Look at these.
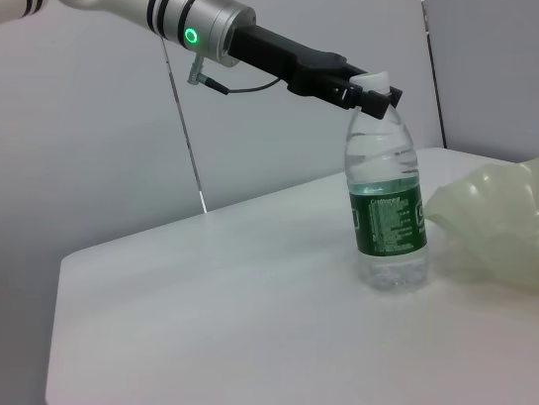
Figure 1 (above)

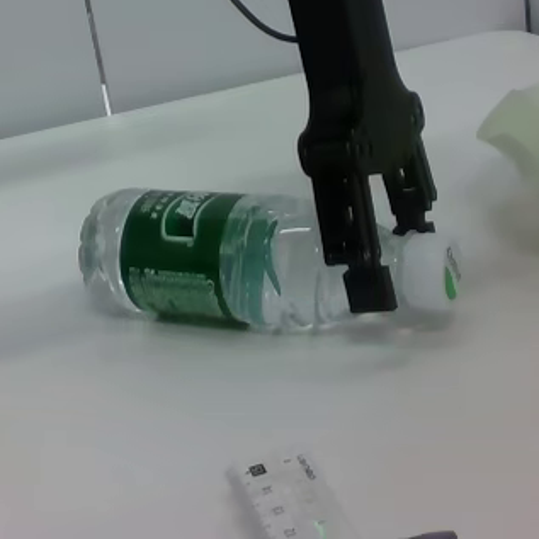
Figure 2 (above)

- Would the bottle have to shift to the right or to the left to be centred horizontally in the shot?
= right
